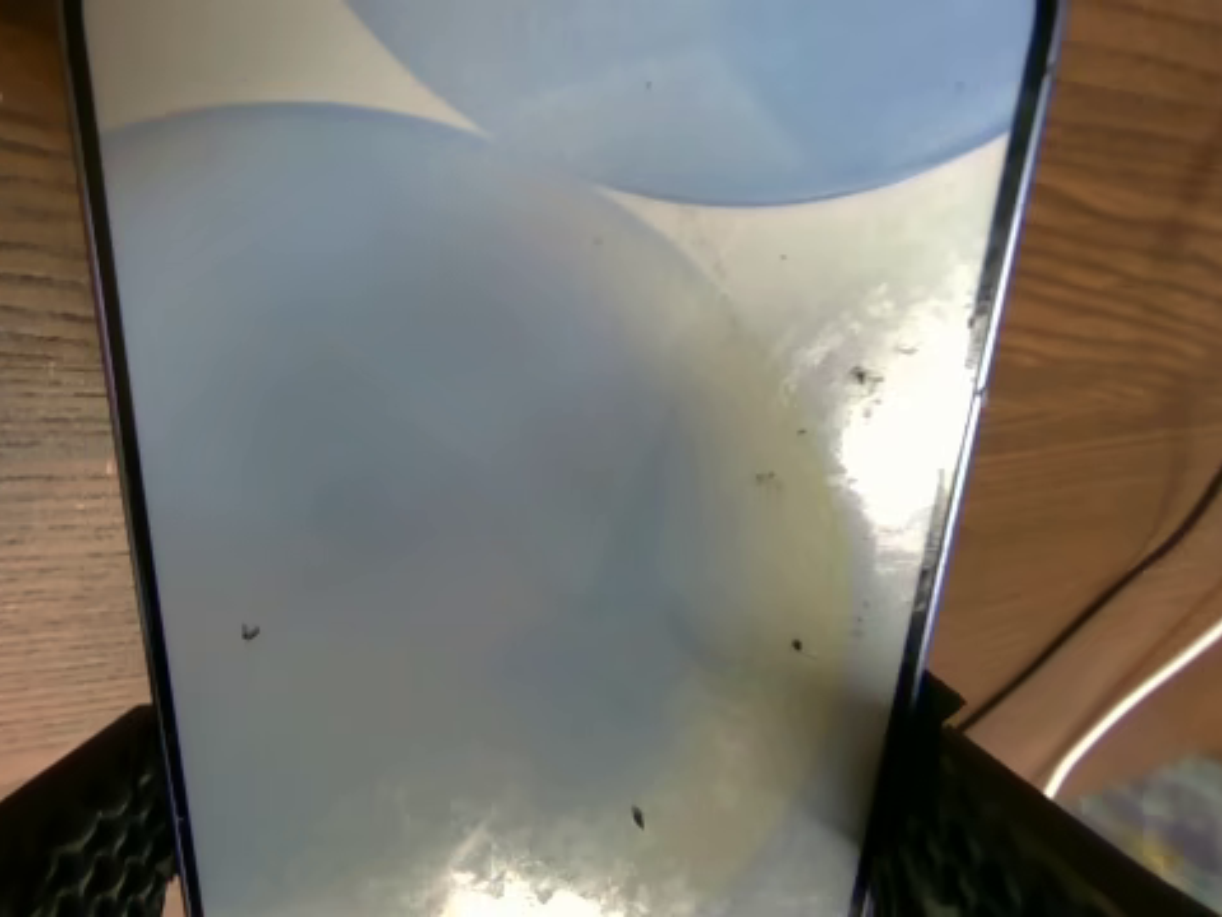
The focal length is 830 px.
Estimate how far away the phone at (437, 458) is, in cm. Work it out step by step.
Real size ~ 7.2 cm
Opposite edges: (120, 458), (966, 458)
Size in pixels = 966 - 120 = 846 px
Depth = focal length * real size / size in pixels = 830 * 7.2 / 846 = 7.1 cm
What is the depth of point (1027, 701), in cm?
44.2
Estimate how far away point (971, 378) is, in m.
0.07
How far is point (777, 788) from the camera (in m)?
0.08
